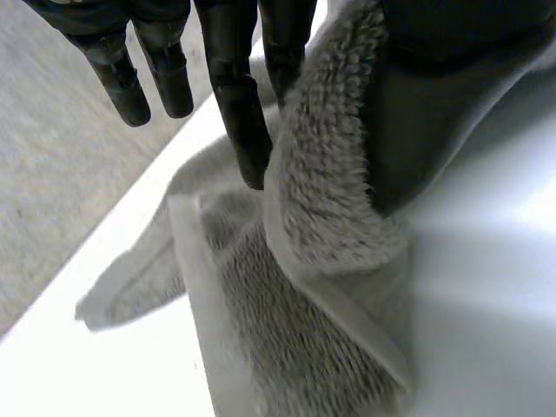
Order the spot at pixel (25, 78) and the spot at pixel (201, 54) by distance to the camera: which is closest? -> the spot at pixel (25, 78)
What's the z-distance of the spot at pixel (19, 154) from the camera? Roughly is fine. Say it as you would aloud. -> fifty-one centimetres
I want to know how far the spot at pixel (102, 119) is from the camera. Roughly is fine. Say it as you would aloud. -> fifty-eight centimetres
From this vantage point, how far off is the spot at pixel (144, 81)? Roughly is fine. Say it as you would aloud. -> sixty-two centimetres
